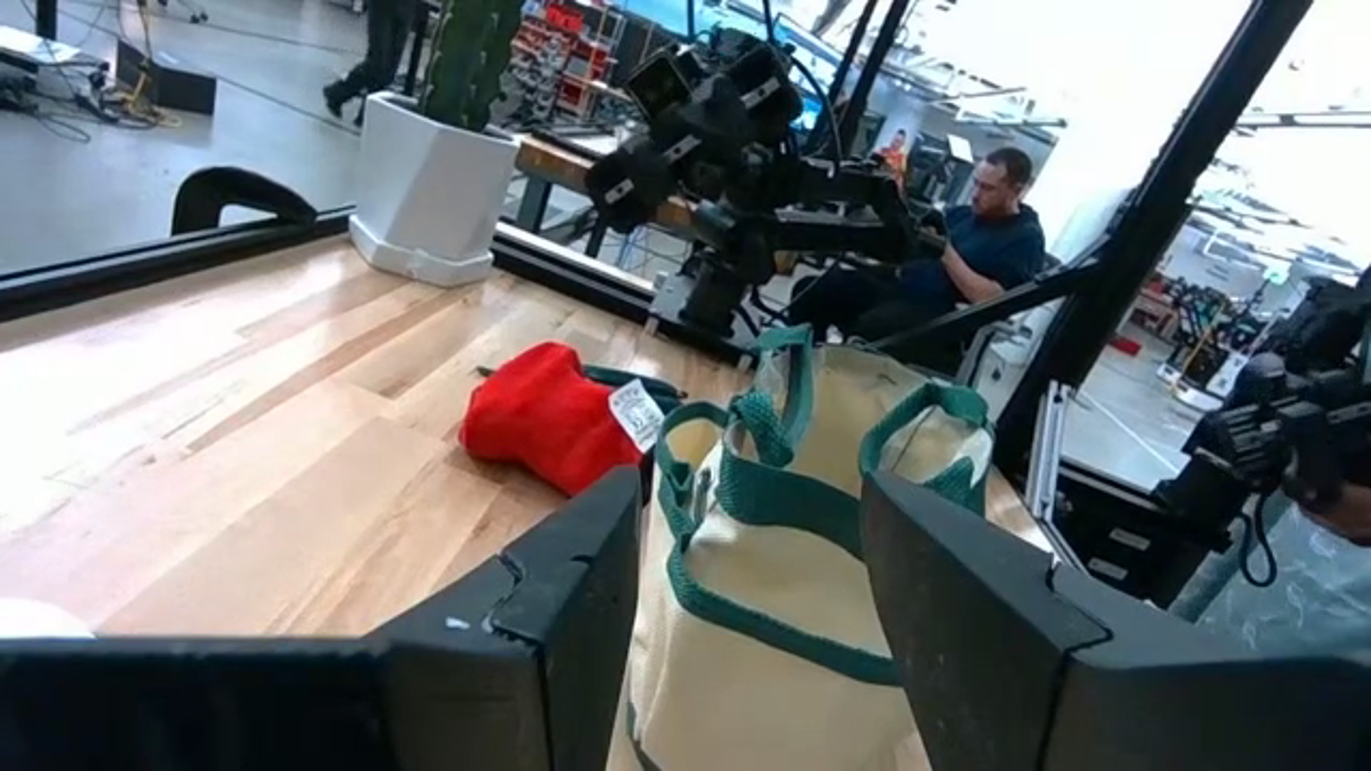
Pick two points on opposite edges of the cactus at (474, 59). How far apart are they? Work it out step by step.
Real size ~ 5.9 cm
Edge pixels: (433, 48), (503, 68)
Apparent size = sqrt((503 - 433)**2 + (68 - 48)**2) = 73 px
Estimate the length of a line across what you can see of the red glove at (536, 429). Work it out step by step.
Real size ~ 8.4 cm
Edge pixels: (482, 458), (611, 391)
Apparent size = sqrt((611 - 482)**2 + (458 - 391)**2) = 145 px
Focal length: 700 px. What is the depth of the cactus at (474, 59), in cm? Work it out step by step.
Distance from the camera = focal length * real size / apparent size = 700 * 5.9 / 73 = 56.6 cm
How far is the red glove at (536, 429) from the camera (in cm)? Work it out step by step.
Distance from the camera = focal length * real size / apparent size = 700 * 8.4 / 145 = 40.6 cm
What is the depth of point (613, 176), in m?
0.583
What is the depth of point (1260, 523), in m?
0.747
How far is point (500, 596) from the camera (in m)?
0.066
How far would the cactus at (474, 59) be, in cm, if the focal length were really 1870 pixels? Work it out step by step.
Distance from the camera = focal length * real size / apparent size = 1870 * 5.9 / 73 = 151.1 cm
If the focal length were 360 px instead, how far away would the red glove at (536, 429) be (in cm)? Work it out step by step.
Distance from the camera = focal length * real size / apparent size = 360 * 8.4 / 145 = 20.9 cm
